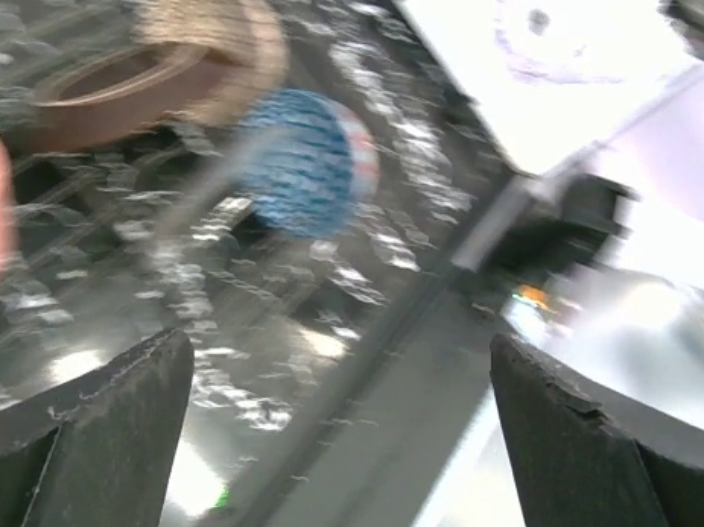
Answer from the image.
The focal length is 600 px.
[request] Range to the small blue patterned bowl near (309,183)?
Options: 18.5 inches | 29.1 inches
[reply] 18.5 inches
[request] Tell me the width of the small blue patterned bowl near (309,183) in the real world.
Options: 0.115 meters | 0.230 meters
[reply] 0.115 meters
